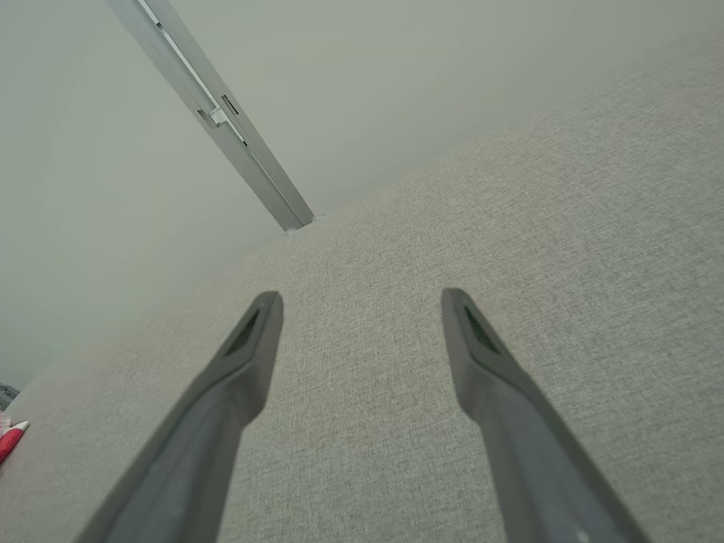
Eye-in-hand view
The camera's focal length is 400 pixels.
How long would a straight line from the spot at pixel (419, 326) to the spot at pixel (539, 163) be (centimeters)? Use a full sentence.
From the spot at pixel (419, 326) to the spot at pixel (539, 163) it is 17 centimetres.
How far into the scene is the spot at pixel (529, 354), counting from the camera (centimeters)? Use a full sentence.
The spot at pixel (529, 354) sits 20 centimetres from the camera.
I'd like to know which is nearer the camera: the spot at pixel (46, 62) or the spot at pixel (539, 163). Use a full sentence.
Of the spot at pixel (46, 62) and the spot at pixel (539, 163), nearest the camera position is the spot at pixel (539, 163).
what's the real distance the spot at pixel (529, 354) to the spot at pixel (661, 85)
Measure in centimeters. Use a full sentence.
The 3D distance between the spot at pixel (529, 354) and the spot at pixel (661, 85) comes to 27 centimetres.
